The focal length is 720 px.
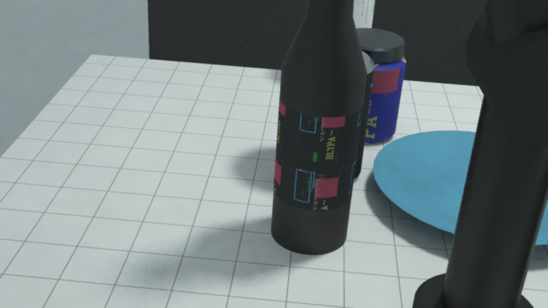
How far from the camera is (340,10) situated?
46.6 cm

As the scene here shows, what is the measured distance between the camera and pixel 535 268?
541 mm

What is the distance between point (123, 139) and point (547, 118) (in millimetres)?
438

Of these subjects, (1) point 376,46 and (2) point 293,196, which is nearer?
(2) point 293,196

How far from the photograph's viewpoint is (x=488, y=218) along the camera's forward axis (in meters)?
0.392

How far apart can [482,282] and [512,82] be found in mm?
128

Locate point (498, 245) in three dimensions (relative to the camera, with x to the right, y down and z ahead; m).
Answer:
(0.124, 0.051, 0.396)

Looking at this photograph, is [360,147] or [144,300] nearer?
[144,300]

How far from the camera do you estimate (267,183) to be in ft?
2.069

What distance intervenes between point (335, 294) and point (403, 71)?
0.878 feet

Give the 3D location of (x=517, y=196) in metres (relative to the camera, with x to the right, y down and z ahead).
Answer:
(0.130, 0.023, 0.381)

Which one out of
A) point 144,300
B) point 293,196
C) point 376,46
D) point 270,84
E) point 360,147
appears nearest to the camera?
point 144,300

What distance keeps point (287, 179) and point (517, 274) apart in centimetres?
17.7

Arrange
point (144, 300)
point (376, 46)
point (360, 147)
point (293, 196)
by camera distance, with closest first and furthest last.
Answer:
point (144, 300), point (293, 196), point (360, 147), point (376, 46)

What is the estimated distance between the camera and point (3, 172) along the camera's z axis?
0.621 m

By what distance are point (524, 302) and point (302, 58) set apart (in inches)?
8.32

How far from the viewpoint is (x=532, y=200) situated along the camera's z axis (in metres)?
0.383

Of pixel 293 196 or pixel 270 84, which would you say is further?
pixel 270 84

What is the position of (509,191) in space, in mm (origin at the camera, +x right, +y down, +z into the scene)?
(125, 20, 380)

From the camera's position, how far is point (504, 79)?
13.36 inches

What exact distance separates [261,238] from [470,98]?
0.378 m

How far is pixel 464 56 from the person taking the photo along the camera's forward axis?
1.189 metres

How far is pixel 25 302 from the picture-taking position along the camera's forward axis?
476 mm
